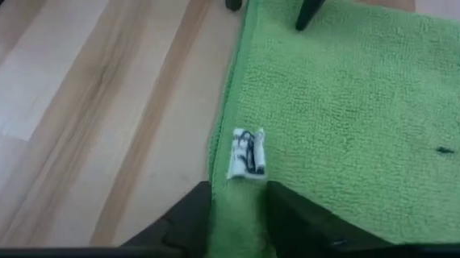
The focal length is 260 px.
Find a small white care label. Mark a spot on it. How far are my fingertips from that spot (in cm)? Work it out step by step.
Where the fingertips would meet: at (236, 191), depth ≈ 10.9 cm
Small white care label: at (246, 153), depth ≈ 11.6 cm
Forward = object depth - fingertip depth = 11.6 - 10.9 = 0.7 cm
Right of the fingertips ≈ 0.5 cm
Down from the fingertips ≈ -1.5 cm
Distance = √(forward² + right² + down²) = √(0.7² + 0.5² + (-1.5)²) = 1.7 cm
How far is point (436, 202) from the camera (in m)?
0.112
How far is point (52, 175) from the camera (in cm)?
11.0
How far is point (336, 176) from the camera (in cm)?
11.5
